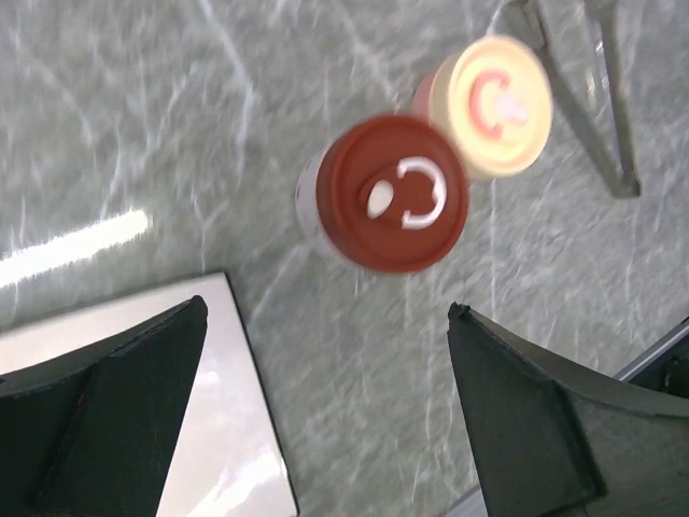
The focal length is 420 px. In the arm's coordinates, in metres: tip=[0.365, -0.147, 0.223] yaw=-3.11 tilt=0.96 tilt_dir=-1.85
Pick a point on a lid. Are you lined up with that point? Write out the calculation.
Lid: at (391, 183)
Where the gripper would land if it went straight down: (236, 285)
Error right in the image ≈ 0.089 m
Error up in the image ≈ 0.073 m
Image right, in the arm's axes = (cos(yaw), sin(yaw)) = (cos(-3.11), sin(-3.11)) = (-1.000, -0.032)
Image up, in the arm's axes = (-sin(yaw), cos(yaw)) = (0.032, -1.000)
Move = error right × image right + error up × image up = 0.089 × (-1.000, -0.032) + 0.073 × (0.032, -1.000) = (-0.087, -0.076) m
Goal = tip + move = (0.365, -0.147) + (-0.087, -0.076) = (0.278, -0.223) m
Distance to move = √((-0.087)² + (-0.076)²) = 0.116 m
Lined up (within 0.02 m)? 0.116 ≥ 0.02, so no
